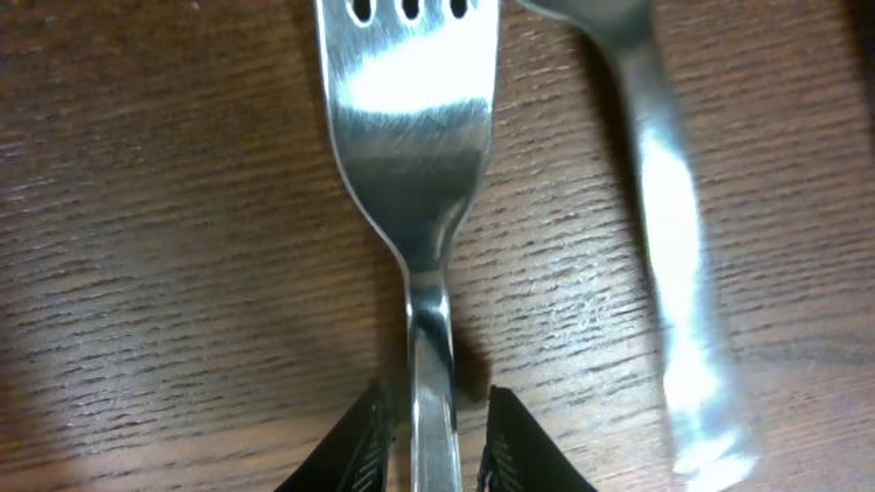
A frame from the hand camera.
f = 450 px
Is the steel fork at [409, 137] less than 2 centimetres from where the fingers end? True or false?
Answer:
False
